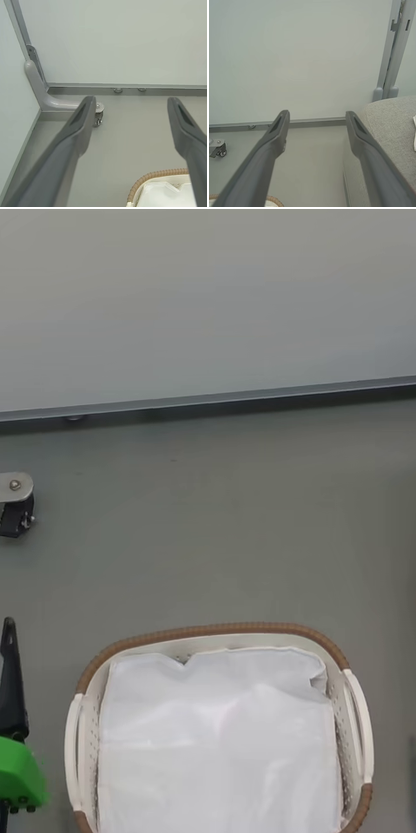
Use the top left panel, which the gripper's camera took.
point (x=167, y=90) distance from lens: 30.6 inches.
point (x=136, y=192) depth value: 14.0 inches.
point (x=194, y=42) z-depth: 21.8 inches.
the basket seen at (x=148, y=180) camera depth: 14.6 inches.
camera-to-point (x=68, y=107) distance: 24.1 inches.
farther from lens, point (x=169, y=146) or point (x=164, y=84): Point (x=164, y=84).
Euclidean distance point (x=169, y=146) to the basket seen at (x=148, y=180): 9.7 inches.
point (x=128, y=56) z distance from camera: 23.9 inches.
